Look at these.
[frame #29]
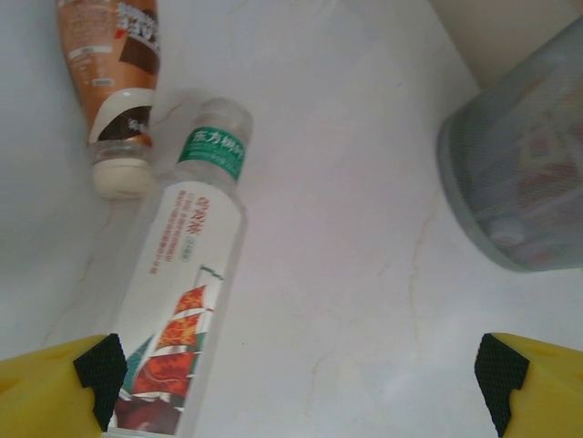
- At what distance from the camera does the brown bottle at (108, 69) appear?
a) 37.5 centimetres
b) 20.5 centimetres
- b
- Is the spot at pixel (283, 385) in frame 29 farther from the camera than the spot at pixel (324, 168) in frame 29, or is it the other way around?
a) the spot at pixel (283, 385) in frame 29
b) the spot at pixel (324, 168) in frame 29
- b
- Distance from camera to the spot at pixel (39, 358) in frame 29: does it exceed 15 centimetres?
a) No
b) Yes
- a
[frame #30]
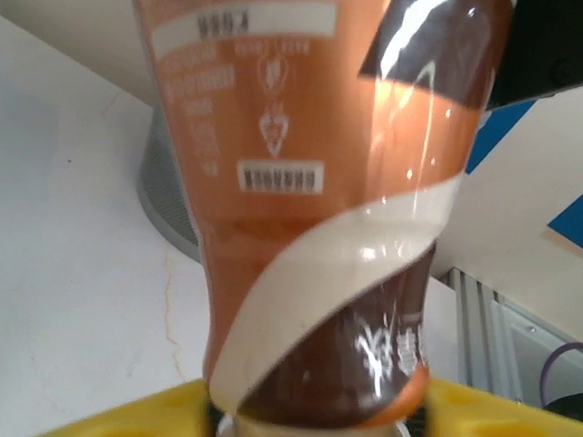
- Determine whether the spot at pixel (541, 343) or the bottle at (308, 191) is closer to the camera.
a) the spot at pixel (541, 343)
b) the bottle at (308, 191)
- b
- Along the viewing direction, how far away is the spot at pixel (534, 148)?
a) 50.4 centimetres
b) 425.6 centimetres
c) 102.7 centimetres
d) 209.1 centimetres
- a
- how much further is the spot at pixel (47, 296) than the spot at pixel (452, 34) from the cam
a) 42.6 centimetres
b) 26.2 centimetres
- b
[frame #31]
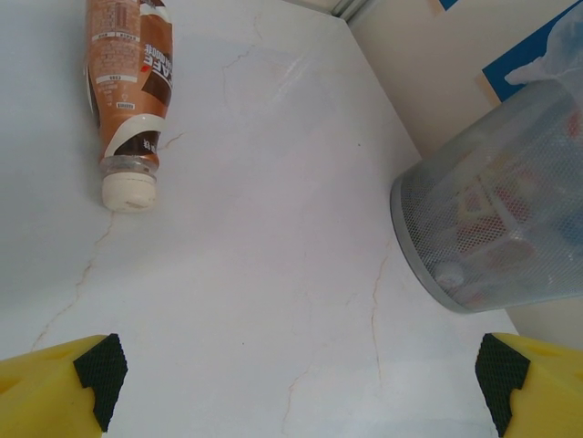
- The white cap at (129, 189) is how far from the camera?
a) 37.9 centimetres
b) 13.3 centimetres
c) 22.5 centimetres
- c
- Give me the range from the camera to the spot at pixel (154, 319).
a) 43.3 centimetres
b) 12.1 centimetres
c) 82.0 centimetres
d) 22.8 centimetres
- d
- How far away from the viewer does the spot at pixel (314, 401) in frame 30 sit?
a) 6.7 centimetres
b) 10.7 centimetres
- a
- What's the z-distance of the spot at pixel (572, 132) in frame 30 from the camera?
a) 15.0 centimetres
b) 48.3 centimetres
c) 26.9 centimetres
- b
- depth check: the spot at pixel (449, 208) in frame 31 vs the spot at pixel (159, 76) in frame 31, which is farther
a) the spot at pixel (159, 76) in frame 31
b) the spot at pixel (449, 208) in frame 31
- b
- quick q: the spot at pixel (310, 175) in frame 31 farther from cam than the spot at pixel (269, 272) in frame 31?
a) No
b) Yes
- b
